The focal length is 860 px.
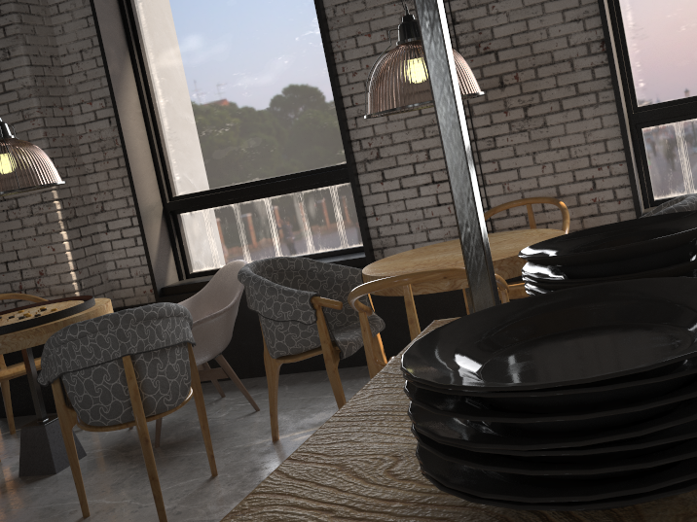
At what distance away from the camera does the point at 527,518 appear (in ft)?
2.21

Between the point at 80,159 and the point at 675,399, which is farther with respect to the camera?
the point at 80,159

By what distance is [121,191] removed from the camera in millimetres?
5979

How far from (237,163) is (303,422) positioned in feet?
6.85

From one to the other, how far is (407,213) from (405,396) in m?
4.23

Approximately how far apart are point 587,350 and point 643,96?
4539 millimetres

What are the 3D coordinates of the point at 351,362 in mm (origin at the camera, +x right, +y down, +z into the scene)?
(24, 640, 5541)

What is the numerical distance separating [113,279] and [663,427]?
231 inches

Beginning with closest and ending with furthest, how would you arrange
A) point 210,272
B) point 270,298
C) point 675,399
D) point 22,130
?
1. point 675,399
2. point 270,298
3. point 22,130
4. point 210,272

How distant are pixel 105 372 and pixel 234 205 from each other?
2659 millimetres

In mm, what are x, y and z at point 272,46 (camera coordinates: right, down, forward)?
(-508, -1428, 5689)

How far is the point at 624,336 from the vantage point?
0.75 meters

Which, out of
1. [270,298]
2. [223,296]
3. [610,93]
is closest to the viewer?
[270,298]

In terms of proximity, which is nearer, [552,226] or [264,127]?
[552,226]

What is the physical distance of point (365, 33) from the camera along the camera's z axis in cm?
513

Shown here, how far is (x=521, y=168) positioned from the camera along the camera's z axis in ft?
16.2

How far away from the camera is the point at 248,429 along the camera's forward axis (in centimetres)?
471

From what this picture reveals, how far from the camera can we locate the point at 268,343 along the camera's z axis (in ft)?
13.5

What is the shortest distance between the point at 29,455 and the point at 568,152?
132 inches

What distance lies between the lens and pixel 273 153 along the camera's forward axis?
5834 millimetres

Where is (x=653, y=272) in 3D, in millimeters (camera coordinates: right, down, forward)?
(329, 13, 917)

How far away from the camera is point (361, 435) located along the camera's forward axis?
948 millimetres

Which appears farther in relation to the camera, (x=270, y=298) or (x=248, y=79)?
(x=248, y=79)
